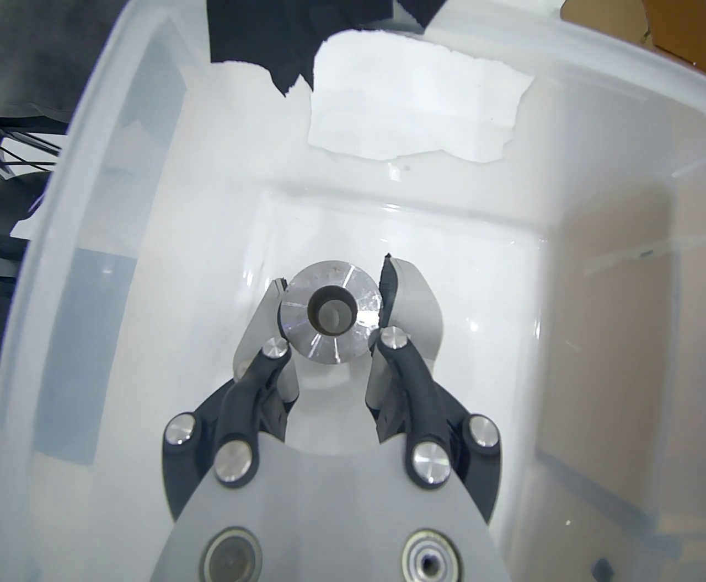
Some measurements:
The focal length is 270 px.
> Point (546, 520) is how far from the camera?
Around 0.114 m
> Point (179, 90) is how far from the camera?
Around 0.079 m
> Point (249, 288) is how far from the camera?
Around 0.149 m
